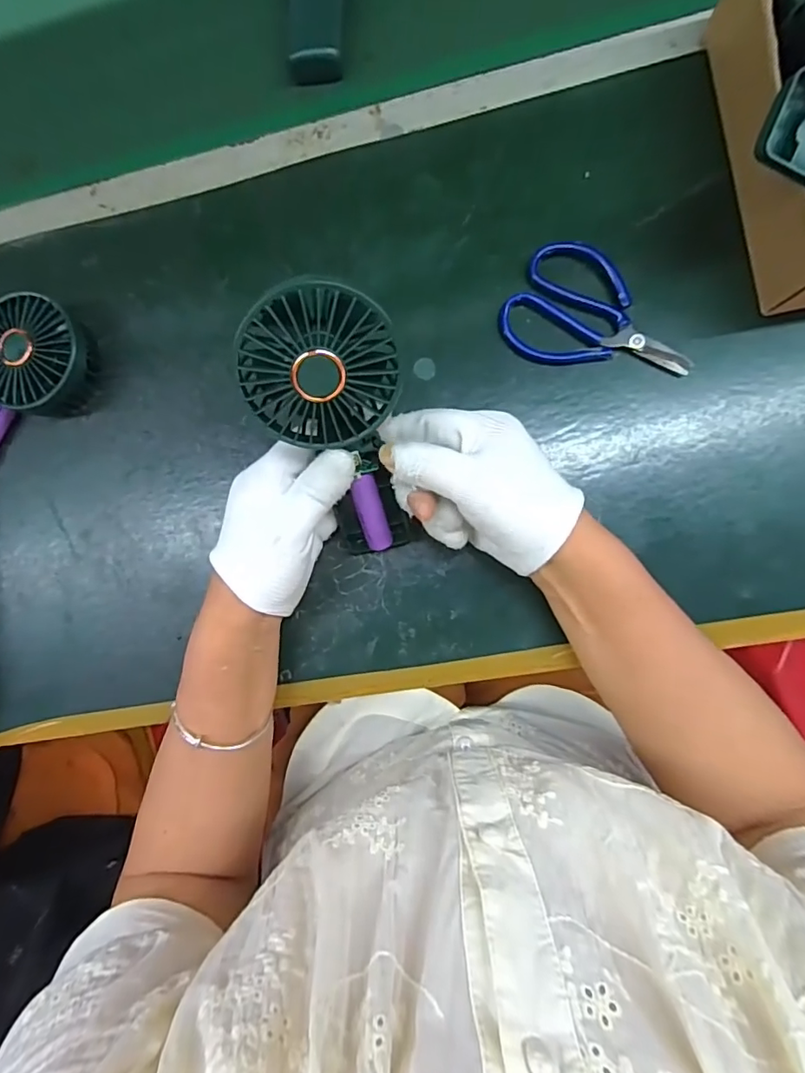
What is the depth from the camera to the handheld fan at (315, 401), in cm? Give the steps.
Edges: (334, 281), (350, 549)
True size across the view ≈ 16.2 cm
Apparent size = √((350 - 334)² + (549 - 281)²) = 268 px
Focal length ≈ 520 px
Distance from the camera = focal length × true size / apparent size = 520 × 16.2 / 268 = 31.4 cm
